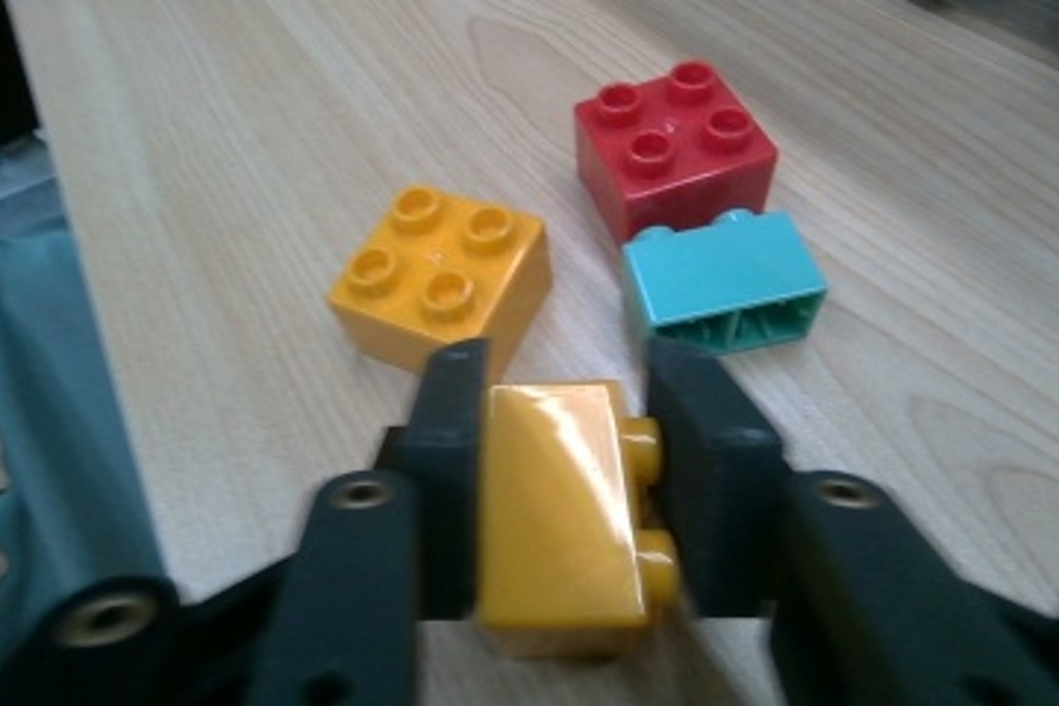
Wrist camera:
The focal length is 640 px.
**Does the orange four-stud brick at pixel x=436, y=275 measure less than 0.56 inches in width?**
nope

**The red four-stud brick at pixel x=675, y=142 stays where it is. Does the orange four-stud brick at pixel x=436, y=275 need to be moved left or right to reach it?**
right

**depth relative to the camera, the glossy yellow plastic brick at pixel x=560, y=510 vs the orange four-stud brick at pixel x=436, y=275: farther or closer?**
closer

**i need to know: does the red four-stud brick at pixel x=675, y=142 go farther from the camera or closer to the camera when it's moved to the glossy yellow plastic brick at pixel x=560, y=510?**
closer

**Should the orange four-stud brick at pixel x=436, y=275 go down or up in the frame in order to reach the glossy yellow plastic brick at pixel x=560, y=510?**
down

